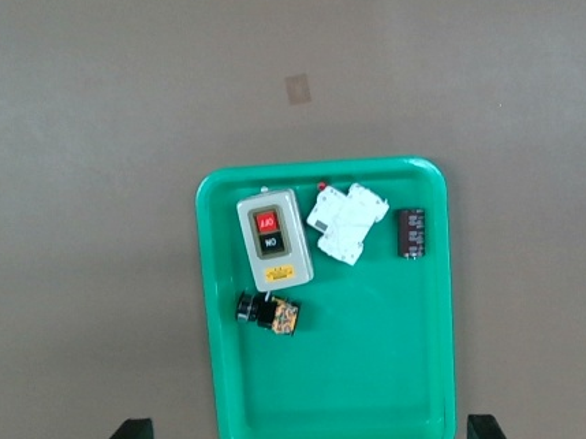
Prompt: How big is the gap between the gripper tips and the green tray at pixel column 323, row 170, in cm? No need to be exact.
Response: 41

